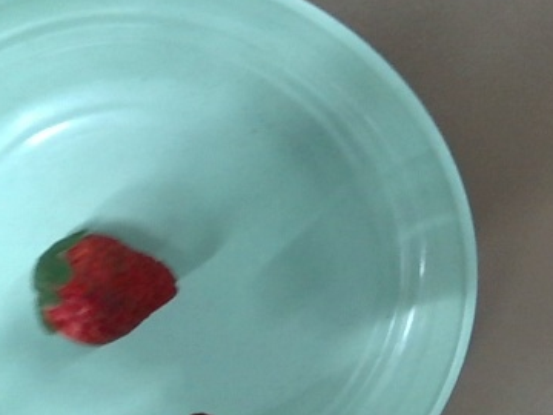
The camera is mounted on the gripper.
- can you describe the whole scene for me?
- a red strawberry with a green leafy top lies on a shiny, light teal round plate. the plate runs off the left side of the view and sits on a plain brownish-grey surface. a tiny bit of something dark reddish just peeks in at the bottom edge.
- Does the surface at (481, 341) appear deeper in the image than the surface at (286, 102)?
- yes
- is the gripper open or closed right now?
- can't tell, it isn't clearly visible
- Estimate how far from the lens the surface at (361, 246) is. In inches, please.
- 7.4 inches
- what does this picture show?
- it shows a strawberry on a light teal plate, seen from above.
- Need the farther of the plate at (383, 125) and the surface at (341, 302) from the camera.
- the surface at (341, 302)
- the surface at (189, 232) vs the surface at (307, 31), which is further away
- the surface at (189, 232)
